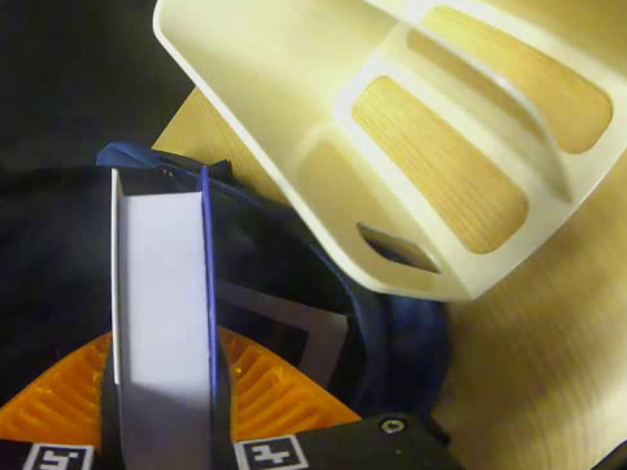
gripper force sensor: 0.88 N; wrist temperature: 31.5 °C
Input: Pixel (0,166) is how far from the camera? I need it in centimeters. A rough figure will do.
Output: 44 cm
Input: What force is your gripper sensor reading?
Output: 0.88 N
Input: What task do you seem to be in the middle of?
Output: Moving a book, perhaps to the holder
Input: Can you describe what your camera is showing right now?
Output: My orange-fingered gripper is around a book with white and blue covers, above a dark blue fabric item, with a cream holder with cut-out slots on a wooden surface beside it.
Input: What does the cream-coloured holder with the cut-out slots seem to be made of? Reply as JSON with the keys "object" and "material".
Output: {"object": "cream-coloured holder", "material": "plastic"}
